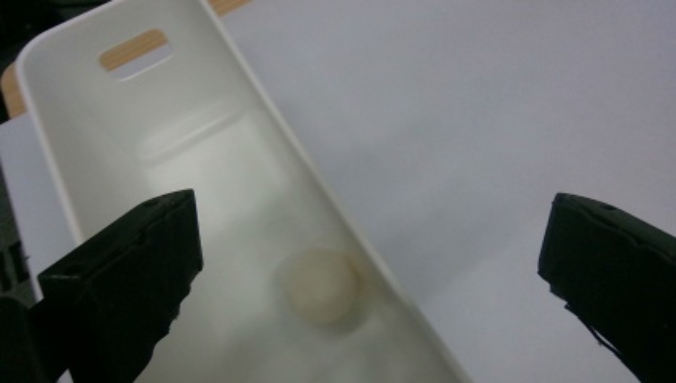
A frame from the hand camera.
In this image, the depth of point (609, 163) is roughly 231 mm.
distance from point (660, 176) to point (136, 289) is roughly 298 mm
Between point (660, 176) and point (136, 289), the one lying at greater depth is point (660, 176).
The photo places point (625, 128) at a depth of 239 mm.
Point (200, 45) lies at roughly 219 mm from the camera.
